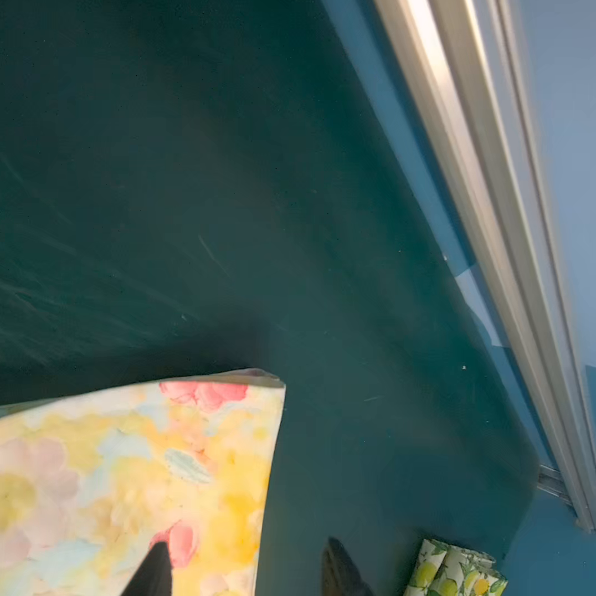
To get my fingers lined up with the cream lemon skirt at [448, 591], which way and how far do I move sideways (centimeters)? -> 21 to the right
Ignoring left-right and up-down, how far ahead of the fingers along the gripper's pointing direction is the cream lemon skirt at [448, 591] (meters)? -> 0.17
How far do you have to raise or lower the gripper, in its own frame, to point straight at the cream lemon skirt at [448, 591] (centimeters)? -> 31 down
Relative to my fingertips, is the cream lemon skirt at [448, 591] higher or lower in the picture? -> lower
